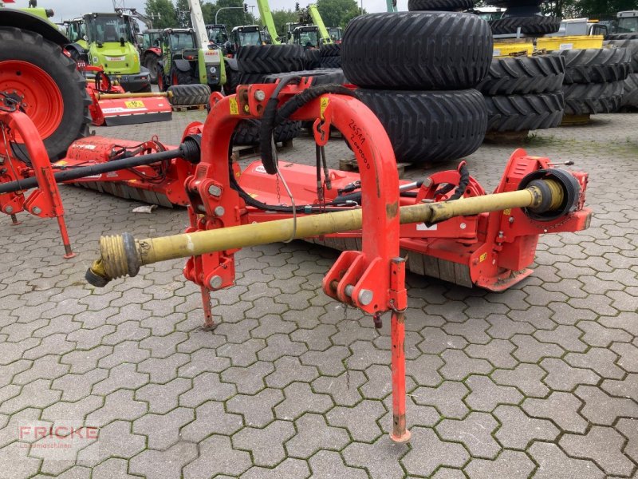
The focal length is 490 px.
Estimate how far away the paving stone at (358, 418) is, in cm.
209.4
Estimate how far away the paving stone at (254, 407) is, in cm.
219.9
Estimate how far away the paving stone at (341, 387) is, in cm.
229.7
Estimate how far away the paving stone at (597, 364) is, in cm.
236.7
